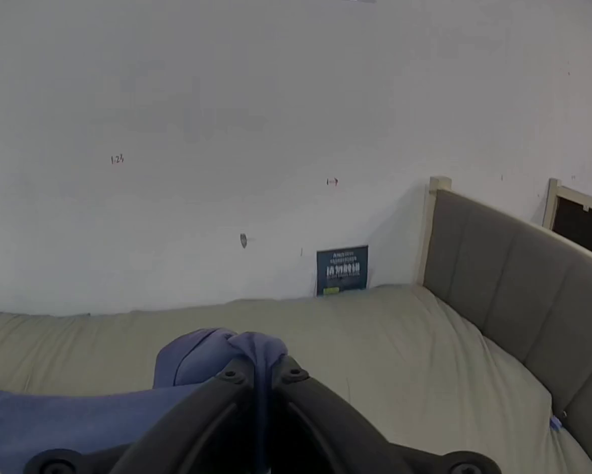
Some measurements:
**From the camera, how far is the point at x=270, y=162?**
786 millimetres

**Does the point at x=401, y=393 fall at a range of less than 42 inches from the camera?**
yes

